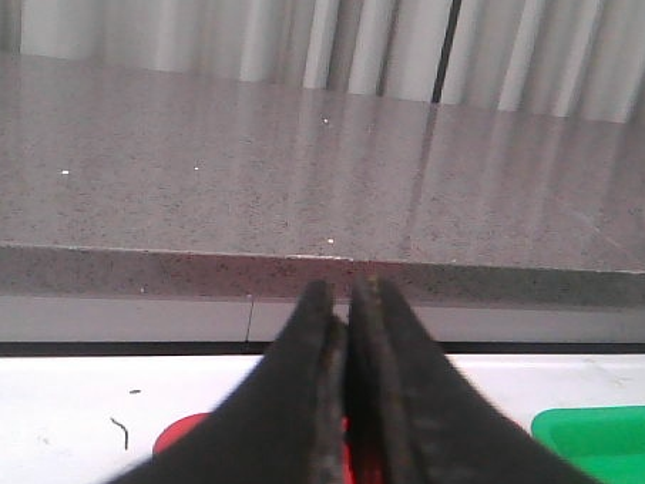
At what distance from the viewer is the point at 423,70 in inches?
49.59

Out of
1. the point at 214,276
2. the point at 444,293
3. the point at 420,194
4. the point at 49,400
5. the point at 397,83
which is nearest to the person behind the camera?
the point at 49,400

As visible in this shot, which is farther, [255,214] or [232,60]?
[232,60]

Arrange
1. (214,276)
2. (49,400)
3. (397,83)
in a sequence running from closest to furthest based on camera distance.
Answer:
(49,400) < (214,276) < (397,83)

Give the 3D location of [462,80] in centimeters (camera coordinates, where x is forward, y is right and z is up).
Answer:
(128.2, 26.2, 30.3)

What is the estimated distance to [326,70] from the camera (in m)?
1.216

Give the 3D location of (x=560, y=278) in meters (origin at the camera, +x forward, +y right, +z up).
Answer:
(0.645, 0.220, -0.033)

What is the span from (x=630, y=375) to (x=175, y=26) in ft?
2.742

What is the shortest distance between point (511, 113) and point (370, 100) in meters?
0.292

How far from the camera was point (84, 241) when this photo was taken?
54.9 cm

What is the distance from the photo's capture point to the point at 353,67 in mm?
1229

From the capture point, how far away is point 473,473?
0.067 m

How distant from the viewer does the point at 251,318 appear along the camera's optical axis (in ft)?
1.984

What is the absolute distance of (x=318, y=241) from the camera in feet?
2.021

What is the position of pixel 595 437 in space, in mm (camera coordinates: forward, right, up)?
(546, 209, -149)

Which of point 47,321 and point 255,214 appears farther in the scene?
point 255,214

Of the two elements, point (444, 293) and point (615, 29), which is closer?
point (444, 293)

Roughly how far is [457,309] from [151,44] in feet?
2.419

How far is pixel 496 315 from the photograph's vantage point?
657 millimetres

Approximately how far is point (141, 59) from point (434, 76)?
0.520 metres

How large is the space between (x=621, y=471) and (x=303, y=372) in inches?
20.73

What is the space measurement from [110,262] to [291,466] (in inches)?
19.97

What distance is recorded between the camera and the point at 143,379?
22.22 inches
